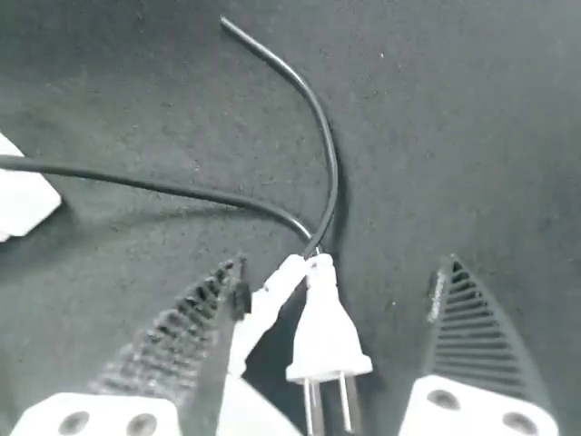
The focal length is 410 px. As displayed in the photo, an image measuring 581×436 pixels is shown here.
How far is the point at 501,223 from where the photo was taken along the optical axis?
0.143 m

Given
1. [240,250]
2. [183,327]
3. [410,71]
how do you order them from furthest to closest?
[410,71]
[240,250]
[183,327]

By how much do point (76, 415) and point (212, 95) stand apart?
122 millimetres

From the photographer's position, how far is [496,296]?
135mm

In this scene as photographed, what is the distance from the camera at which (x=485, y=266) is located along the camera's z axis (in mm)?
138

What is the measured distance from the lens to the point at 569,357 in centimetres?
12.9

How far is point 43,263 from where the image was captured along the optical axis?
0.142 meters

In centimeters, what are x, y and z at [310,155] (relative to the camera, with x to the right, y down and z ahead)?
(0.9, -2.1, 15.3)

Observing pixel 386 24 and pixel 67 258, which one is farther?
pixel 386 24

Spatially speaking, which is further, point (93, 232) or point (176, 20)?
point (176, 20)

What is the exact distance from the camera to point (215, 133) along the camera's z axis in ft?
0.514

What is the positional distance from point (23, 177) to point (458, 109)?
154 mm

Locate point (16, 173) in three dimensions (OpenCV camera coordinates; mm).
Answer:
(-83, -12, 128)

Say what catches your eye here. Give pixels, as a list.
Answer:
- white plug [322, 339]

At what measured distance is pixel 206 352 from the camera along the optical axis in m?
0.089

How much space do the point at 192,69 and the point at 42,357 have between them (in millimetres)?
116

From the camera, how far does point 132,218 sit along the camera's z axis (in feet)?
0.480

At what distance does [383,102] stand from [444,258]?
0.208 feet
